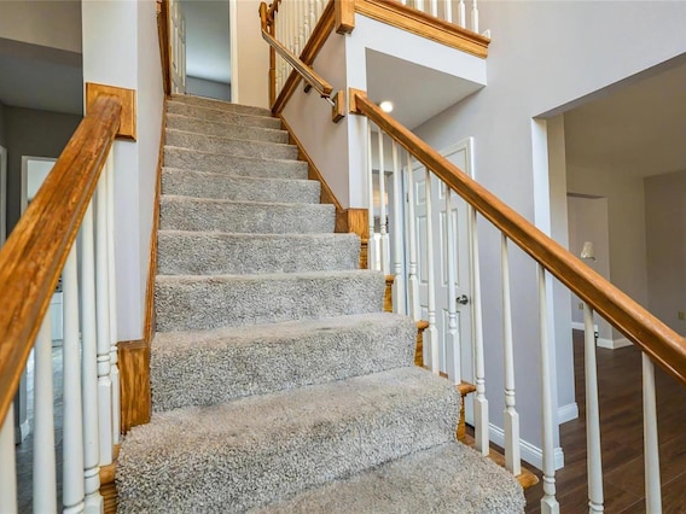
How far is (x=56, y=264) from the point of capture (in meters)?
0.51

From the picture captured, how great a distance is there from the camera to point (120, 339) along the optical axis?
102cm

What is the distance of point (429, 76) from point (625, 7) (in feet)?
3.02

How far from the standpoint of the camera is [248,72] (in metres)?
4.25

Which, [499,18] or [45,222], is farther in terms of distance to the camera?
[499,18]

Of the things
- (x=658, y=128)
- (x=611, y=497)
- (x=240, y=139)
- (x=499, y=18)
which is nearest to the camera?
(x=611, y=497)

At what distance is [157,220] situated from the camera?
159 centimetres

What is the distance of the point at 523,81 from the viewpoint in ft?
6.58

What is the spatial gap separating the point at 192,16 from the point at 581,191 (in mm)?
5475

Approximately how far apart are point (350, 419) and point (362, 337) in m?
0.34

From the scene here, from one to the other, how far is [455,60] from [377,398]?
2.05 m

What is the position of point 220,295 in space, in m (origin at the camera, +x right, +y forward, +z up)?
(-0.47, 1.34, -0.15)

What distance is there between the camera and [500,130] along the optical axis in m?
2.16

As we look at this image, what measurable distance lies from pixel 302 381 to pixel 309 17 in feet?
7.73

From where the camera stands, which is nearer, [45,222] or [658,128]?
[45,222]

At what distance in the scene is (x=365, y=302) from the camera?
1.57m

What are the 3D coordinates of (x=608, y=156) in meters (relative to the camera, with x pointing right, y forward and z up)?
(2.94, 3.91, 1.12)

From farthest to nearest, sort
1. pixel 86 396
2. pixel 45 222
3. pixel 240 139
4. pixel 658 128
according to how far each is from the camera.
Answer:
pixel 658 128 > pixel 240 139 > pixel 86 396 > pixel 45 222

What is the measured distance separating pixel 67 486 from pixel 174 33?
10.7 feet

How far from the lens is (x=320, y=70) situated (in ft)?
7.14

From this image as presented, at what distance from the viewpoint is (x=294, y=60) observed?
2250mm

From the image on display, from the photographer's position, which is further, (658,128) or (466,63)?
(658,128)

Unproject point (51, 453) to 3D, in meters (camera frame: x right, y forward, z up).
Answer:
(-0.44, 0.53, -0.30)
